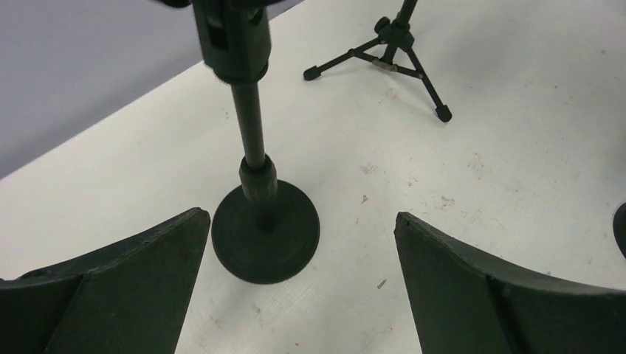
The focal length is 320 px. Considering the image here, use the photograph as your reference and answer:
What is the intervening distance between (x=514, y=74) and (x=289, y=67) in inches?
12.92

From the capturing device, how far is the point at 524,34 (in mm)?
502

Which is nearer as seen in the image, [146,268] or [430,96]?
[146,268]

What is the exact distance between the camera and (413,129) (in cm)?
40.6

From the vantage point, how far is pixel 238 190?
0.34 m

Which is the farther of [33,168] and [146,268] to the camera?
[33,168]

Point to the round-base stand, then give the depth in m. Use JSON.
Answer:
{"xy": [266, 236], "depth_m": 0.316}

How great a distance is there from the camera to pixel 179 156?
36.3cm

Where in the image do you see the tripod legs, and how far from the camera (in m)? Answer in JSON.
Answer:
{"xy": [392, 56], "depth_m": 0.415}

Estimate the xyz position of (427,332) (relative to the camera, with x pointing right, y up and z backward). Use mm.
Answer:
(39, -51, -107)

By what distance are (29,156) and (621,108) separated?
764mm

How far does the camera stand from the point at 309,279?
318 millimetres

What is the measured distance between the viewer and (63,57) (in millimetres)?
306

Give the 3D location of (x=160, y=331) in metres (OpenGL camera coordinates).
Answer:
(-0.050, -0.050, -0.104)

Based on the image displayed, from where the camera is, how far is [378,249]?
33.7cm

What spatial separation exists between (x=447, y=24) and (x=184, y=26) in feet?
1.27

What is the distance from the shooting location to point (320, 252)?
0.33m

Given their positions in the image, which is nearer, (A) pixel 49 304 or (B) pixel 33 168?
(A) pixel 49 304

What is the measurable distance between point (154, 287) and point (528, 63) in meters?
0.57
